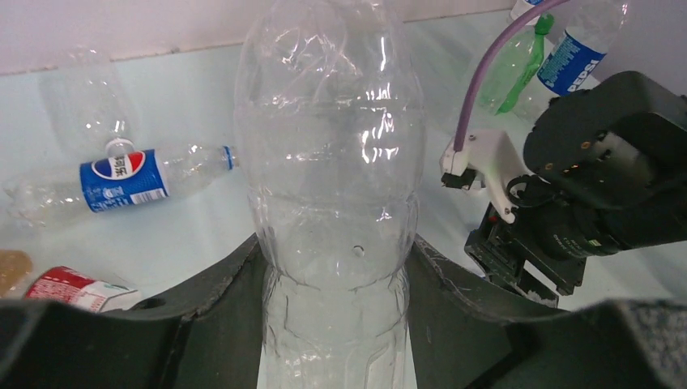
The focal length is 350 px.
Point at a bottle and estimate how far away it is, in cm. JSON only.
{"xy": [56, 194], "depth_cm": 37.4}
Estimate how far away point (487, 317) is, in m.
0.064
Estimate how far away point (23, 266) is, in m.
0.333
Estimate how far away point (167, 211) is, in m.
0.413
